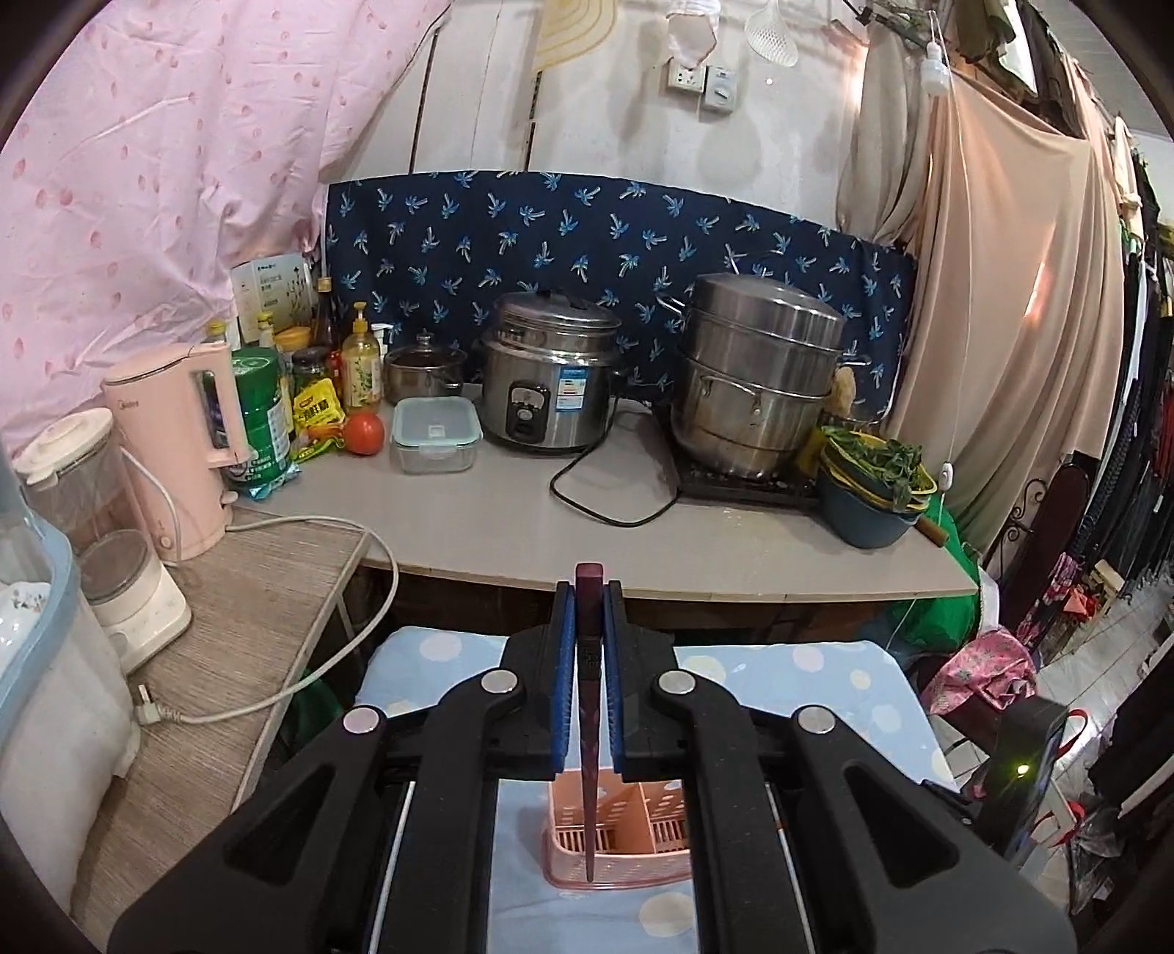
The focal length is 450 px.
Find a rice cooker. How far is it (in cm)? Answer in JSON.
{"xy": [552, 352], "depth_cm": 72.1}
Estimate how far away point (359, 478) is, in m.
0.665
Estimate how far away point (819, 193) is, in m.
0.906
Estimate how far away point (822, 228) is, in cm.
84.8
